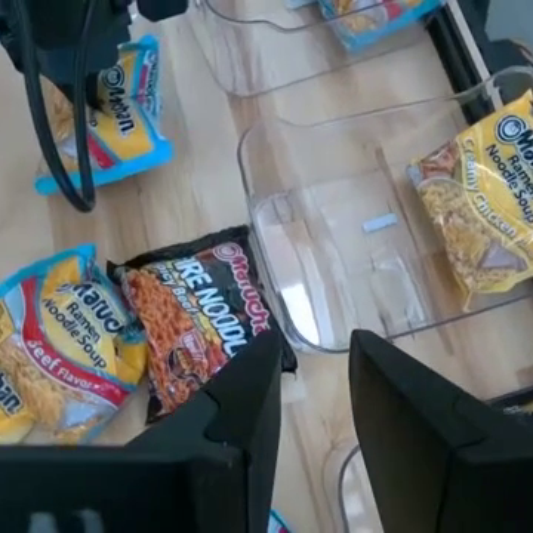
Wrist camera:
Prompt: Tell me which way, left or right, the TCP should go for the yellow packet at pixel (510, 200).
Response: The yellow packet at pixel (510, 200)? right.

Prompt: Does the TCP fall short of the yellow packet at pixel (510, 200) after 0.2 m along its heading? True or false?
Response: true

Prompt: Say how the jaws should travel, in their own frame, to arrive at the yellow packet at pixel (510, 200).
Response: You'd move 0.181 m right, 0.029 m down and 0.287 m forward.

